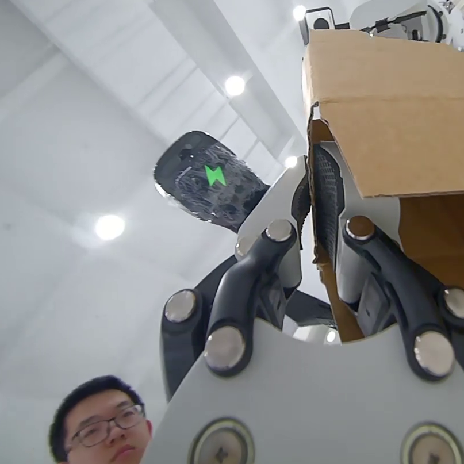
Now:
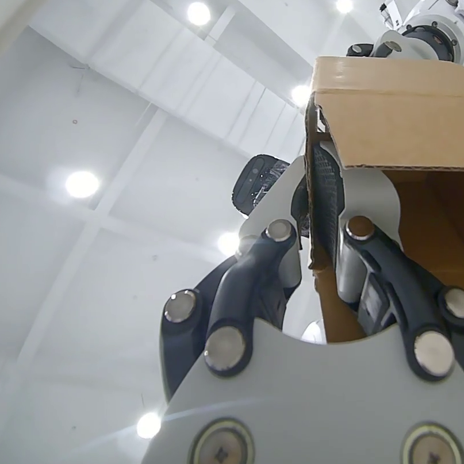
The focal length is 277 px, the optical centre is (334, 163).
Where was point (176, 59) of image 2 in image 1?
[100, 4]
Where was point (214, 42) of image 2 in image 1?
[151, 1]
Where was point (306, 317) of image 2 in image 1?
hidden
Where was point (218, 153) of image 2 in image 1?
[120, 122]
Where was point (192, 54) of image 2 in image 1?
[121, 5]
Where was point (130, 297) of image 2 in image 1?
out of view
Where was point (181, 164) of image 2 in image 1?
[70, 123]
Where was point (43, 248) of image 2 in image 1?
out of view
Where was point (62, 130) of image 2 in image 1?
out of view
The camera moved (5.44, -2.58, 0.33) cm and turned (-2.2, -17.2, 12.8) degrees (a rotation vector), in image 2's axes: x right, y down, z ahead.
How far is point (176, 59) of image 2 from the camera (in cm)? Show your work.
In image 1: (100, 4)
Lens distortion: too large to triangulate
Depth by eye ≈ 266.8 cm
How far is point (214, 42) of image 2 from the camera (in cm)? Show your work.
In image 1: (151, 1)
Lens distortion: too large to triangulate
Depth by eye ≈ 300.0 cm
